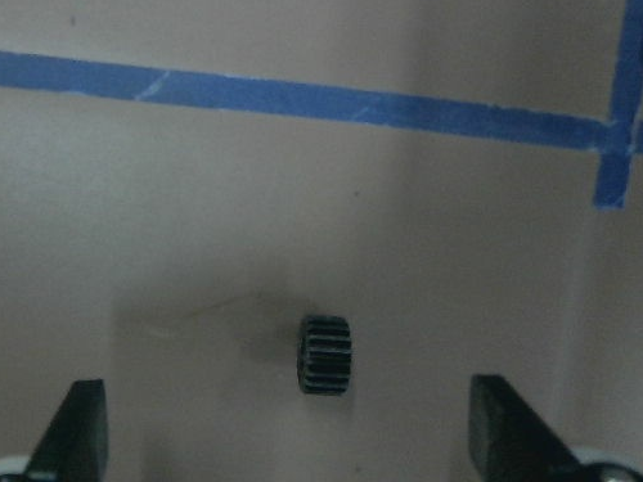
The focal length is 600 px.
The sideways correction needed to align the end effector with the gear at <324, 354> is 1.2 cm to the right.
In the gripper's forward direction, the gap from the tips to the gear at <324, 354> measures 0.9 cm.
